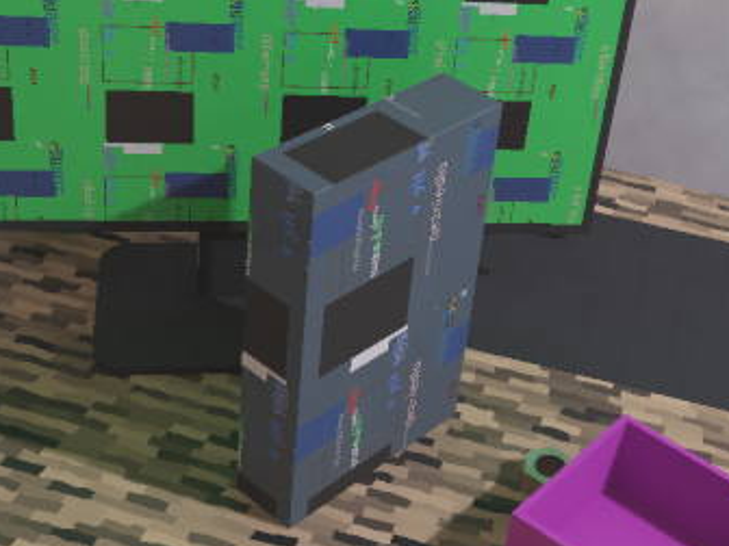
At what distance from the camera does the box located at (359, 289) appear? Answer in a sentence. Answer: Its depth is about 0.976 meters.
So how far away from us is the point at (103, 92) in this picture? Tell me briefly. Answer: Roughly 1.114 meters.
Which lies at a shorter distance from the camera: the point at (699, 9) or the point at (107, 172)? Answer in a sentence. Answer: It looks like the point at (107, 172) is nearer.
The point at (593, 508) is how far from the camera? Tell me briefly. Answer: 1.093 meters, roughly.
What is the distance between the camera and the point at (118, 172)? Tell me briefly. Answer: Looks like 1.158 meters.
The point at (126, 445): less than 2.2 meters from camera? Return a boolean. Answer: true
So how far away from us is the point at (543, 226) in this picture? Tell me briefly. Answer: Looks like 1.233 meters.
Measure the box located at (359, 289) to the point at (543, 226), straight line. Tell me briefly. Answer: Approximately 0.304 meters.
